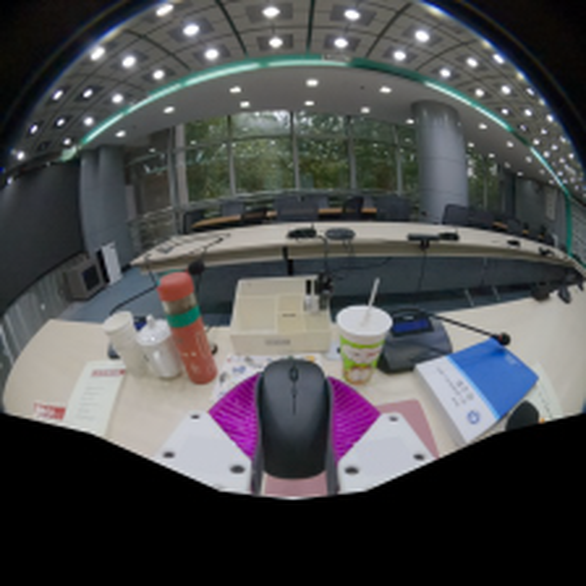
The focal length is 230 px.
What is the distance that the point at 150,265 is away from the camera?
152.7cm

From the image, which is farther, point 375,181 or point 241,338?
point 375,181

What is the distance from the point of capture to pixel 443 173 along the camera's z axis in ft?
9.170

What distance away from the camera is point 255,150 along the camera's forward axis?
427.6cm

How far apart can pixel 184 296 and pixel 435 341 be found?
0.515m

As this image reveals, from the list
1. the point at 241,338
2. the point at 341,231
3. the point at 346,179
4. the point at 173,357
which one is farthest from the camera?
the point at 346,179

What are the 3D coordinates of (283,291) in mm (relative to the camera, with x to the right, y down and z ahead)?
(-23, -2, 558)

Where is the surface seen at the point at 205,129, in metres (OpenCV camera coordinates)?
(-1.954, -3.612, 3.818)

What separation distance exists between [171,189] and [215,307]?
3.705 metres

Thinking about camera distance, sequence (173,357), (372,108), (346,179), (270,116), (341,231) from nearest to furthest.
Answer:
(173,357)
(341,231)
(372,108)
(270,116)
(346,179)

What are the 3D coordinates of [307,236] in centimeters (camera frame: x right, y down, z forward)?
(9.5, -37.7, 152.6)

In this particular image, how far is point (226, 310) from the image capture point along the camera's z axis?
7.032 ft

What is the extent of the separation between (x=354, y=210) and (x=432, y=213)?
1.783 m

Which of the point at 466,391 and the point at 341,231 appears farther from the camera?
the point at 341,231

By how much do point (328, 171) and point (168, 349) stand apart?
207.25 inches

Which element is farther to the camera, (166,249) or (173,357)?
(166,249)

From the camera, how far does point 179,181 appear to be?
14.056 feet

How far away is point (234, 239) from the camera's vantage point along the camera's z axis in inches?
68.78

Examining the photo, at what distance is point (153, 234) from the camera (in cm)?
456.2

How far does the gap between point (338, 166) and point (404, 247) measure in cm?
406.2

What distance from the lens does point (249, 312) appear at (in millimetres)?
530

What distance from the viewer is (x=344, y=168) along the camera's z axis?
4.663 m

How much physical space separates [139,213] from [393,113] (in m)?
6.268
